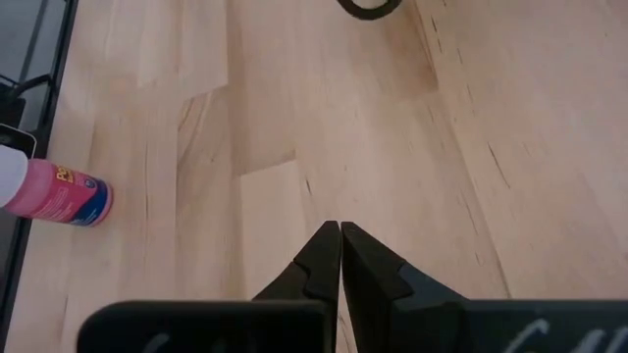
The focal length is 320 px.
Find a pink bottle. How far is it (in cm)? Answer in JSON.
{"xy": [49, 192], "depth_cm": 20.2}
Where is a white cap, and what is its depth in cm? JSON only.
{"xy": [14, 161], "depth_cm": 18.7}
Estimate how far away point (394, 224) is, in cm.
16.8
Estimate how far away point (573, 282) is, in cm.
13.5
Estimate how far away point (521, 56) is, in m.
0.176
